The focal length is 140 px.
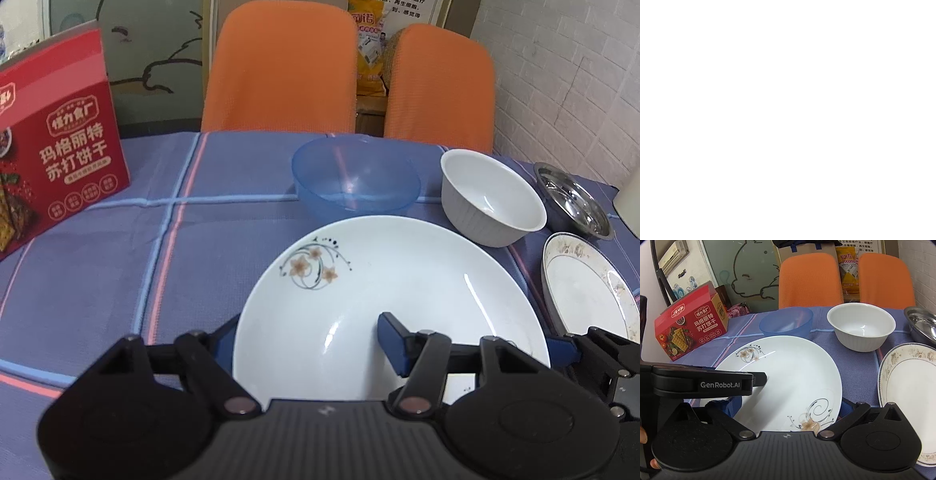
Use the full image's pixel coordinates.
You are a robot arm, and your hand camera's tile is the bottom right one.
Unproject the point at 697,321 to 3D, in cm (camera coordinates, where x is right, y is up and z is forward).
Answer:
(-24.2, 10.5, 30.4)

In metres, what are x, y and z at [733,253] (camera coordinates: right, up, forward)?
(-0.537, 1.080, 0.994)

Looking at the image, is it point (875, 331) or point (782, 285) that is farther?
point (782, 285)

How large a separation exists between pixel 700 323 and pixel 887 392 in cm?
42.0

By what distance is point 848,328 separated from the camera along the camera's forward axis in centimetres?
23.1

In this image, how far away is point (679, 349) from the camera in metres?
0.32

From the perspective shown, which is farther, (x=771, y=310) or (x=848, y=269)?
(x=771, y=310)

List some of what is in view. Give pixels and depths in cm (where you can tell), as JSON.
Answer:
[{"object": "red cracker box", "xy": [689, 328], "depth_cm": 30.6}, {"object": "white bowl", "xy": [860, 328], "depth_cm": 22.4}, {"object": "steel bowl", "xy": [923, 323]}, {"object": "smaller patterned plate", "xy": [910, 393]}, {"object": "blue clear bowl", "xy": [786, 323]}]

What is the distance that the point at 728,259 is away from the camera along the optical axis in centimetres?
105.2

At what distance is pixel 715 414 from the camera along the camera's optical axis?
6.9 cm

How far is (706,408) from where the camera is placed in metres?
0.08

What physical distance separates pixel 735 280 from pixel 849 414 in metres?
1.58

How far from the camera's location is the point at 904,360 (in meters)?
0.14

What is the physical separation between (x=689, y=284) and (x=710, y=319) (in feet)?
5.91

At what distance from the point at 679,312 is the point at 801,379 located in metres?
0.37

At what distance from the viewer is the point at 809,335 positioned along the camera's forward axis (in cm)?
25.3

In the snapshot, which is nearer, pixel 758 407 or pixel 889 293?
pixel 758 407

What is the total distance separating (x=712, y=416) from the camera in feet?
0.22
